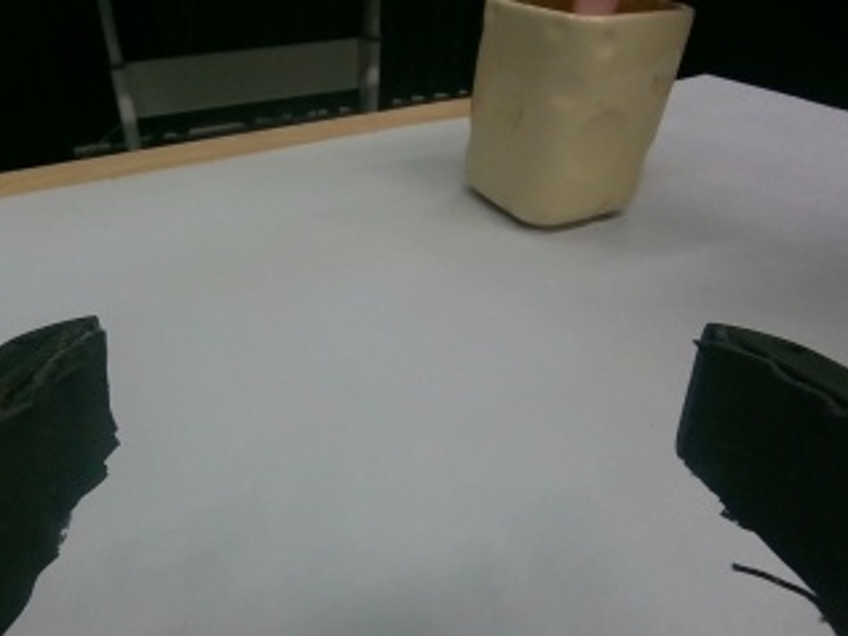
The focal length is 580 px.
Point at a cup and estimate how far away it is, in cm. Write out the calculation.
Position in the image: (576, 108)
Opposite edges: (472, 100), (658, 119)
Size in the image = √((658 − 472)² + (119 − 100)²) = 187 px
Real size ≈ 9.8 cm
Distance from the camera = focal length × real size ÷ size in the image = 580 × 9.8 ÷ 187 = 30.4 cm
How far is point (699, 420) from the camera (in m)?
0.088
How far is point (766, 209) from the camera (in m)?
0.355
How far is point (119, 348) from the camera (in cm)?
24.5
